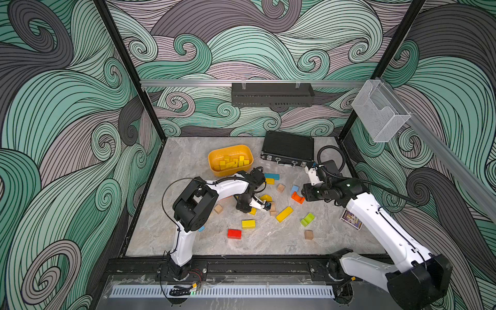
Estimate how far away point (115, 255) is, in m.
0.82
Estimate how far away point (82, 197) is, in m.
0.65
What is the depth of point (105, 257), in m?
0.76
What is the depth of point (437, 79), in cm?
65.8
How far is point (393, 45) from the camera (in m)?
0.82
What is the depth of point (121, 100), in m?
0.87
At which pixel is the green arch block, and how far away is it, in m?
(307, 220), 0.867 m
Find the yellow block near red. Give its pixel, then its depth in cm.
(245, 224), 84.8 cm
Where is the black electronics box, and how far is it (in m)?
(275, 144), 1.153 m
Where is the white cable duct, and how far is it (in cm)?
(309, 291), 71.4 cm
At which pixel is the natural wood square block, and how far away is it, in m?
(280, 187), 0.973 m
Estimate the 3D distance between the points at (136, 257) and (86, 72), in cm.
74.5
